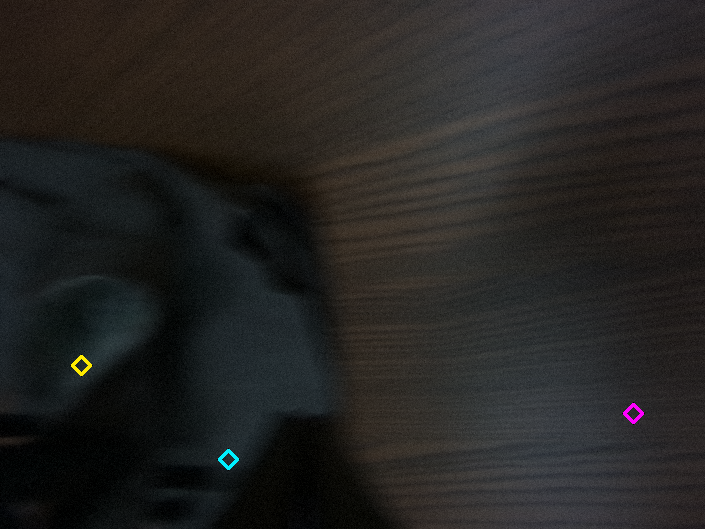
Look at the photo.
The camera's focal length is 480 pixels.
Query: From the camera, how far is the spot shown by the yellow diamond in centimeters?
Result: about 23.2cm
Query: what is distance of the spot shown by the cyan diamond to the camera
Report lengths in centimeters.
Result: about 29.8cm
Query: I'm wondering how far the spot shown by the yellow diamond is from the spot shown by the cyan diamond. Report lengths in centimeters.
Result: about 11.5cm
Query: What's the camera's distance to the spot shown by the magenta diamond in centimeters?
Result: about 22.6cm
